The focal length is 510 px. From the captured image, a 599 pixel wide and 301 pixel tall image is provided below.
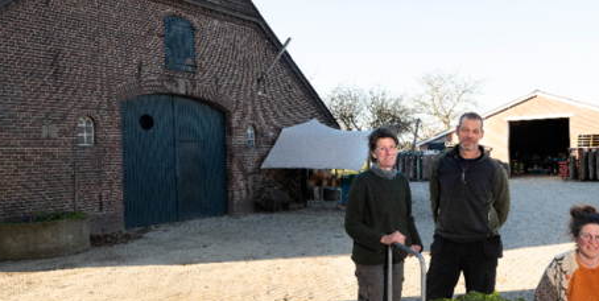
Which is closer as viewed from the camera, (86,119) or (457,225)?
(457,225)

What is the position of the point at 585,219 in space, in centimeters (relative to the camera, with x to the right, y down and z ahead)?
(172, 42, 294)

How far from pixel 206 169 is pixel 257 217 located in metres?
1.91

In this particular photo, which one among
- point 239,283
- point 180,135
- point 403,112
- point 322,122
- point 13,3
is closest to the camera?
point 239,283

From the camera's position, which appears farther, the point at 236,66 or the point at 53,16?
the point at 236,66

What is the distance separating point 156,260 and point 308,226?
4361mm

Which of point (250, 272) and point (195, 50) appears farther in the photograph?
point (195, 50)

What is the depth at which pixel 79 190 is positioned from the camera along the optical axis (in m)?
11.1

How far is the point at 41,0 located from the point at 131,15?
2.07 metres

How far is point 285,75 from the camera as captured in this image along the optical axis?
53.7ft

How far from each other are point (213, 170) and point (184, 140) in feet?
4.18

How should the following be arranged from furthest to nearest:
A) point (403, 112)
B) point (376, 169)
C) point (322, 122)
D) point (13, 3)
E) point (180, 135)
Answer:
point (403, 112)
point (322, 122)
point (180, 135)
point (13, 3)
point (376, 169)

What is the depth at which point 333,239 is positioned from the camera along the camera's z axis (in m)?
10.5

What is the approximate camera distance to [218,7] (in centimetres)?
1443

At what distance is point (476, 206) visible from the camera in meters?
3.58

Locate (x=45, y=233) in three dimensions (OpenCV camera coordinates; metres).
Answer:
(-4.49, 1.48, 9.42)

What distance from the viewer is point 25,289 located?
7.18m

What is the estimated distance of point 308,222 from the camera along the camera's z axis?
12959 mm

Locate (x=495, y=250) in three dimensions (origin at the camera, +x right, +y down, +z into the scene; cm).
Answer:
(142, 72, 358)

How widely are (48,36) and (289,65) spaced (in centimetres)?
738

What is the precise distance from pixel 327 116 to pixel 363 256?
1477 cm

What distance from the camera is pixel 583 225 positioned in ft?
9.54

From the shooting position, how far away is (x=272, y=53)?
1599 centimetres
